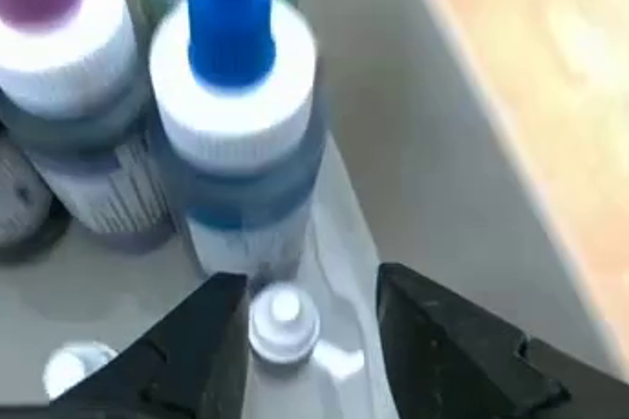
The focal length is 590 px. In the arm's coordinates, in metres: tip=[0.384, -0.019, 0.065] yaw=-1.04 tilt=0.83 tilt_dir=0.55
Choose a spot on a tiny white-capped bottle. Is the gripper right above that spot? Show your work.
Tiny white-capped bottle: pixel (280, 322)
Spot straight below the gripper: (307, 316)
Offset right in the picture ≈ -0.005 m
Offset up in the picture ≈ -0.001 m
Picture right, in the arm's axes = (cos(yaw), sin(yaw)) = (cos(-1.04), sin(-1.04)) = (0.506, -0.862)
Picture up, in the arm's axes = (-sin(yaw), cos(yaw)) = (0.862, 0.506)
Move = offset right · picture right + offset up · picture up = -0.005 · (0.506, -0.862) + (-0.001) · (0.862, 0.506) = (-0.003, 0.004) m
Goal = tip + move = (0.384, -0.019) + (-0.003, 0.004) = (0.381, -0.015) m
Length of the move = √((-0.003)² + 0.004²) = 0.005 m
Lined up (within 0.02 m)? 0.005 < 0.02, so yes
